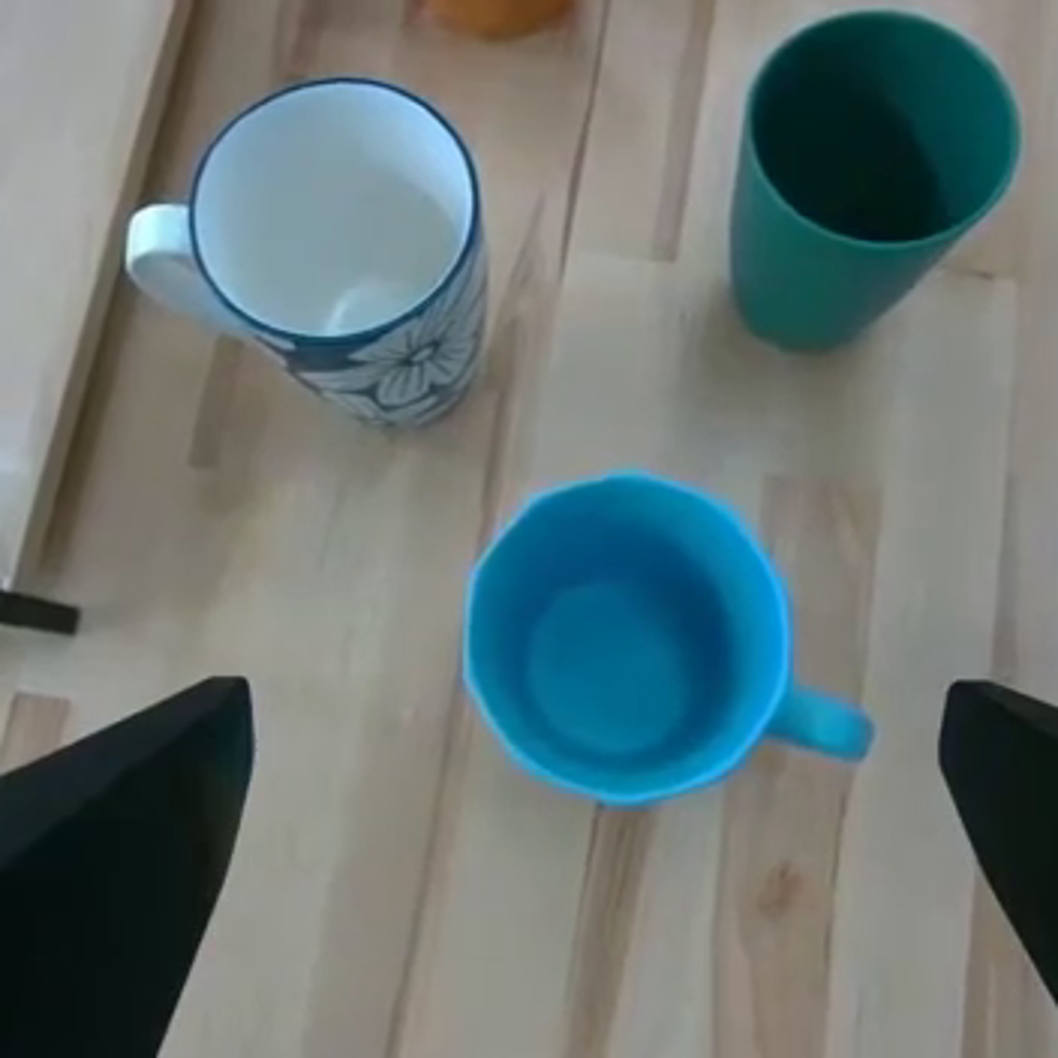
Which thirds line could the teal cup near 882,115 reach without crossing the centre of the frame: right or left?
Right
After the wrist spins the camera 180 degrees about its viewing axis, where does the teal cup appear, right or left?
Left
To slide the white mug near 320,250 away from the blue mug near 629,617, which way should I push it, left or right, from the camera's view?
Left
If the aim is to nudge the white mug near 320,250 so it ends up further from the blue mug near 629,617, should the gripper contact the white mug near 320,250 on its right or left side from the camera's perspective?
Right
